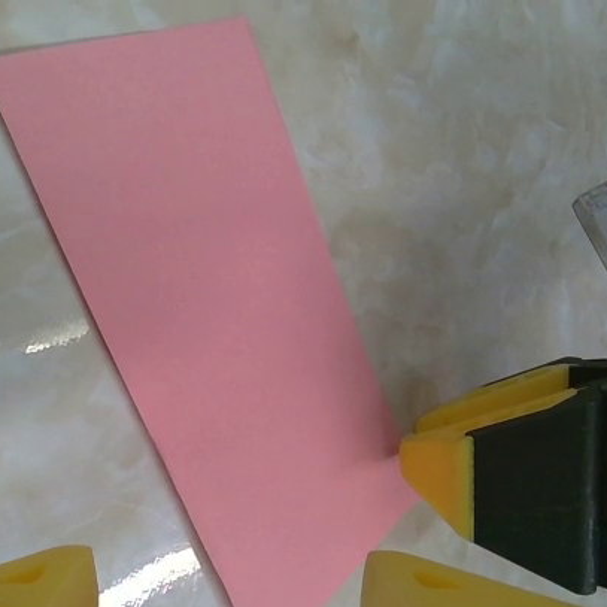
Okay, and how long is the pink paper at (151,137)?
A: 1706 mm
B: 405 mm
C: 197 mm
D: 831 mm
C
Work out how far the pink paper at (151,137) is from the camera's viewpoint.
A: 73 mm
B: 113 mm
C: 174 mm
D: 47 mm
C
